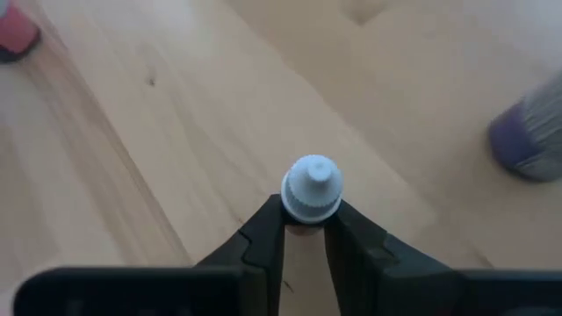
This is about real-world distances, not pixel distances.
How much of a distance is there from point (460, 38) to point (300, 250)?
0.463 feet

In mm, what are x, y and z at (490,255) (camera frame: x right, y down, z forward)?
(85, 41, 115)

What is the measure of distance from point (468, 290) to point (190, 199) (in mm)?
121

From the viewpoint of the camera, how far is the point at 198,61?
165 millimetres

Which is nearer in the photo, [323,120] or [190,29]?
[323,120]

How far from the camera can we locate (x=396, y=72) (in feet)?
0.491

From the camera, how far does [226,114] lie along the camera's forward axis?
0.151 m

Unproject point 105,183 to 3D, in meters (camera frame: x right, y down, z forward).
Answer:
(-0.089, 0.015, 0.144)

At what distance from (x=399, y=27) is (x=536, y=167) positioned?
0.317ft

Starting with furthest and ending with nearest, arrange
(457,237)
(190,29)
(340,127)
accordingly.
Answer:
(190,29)
(340,127)
(457,237)

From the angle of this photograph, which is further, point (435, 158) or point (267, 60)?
point (267, 60)

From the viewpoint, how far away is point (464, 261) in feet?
0.378

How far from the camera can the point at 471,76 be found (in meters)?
0.145

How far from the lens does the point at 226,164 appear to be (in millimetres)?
141

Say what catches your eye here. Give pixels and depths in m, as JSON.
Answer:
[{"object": "white-capped food coloring bottle", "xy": [309, 190], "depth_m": 0.077}]

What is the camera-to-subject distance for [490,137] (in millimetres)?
131

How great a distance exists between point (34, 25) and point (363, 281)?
231mm

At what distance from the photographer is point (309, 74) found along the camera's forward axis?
6.09 inches
